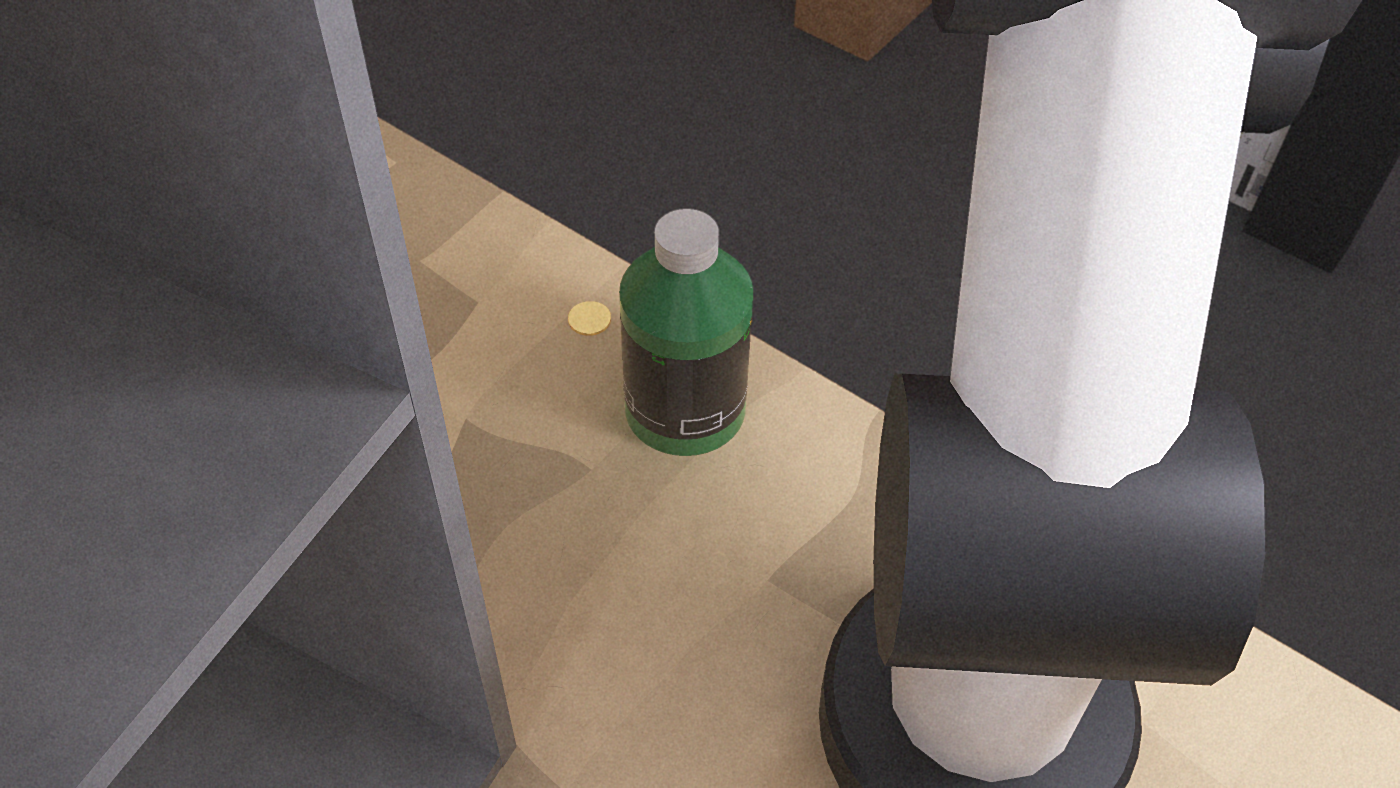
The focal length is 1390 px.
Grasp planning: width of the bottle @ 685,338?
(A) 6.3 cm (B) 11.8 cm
(A)
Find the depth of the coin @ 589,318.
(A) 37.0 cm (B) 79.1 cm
(B)
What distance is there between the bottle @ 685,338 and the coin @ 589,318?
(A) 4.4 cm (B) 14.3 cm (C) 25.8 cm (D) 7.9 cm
(B)
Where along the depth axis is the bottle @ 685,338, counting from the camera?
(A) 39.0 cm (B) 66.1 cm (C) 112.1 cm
(B)
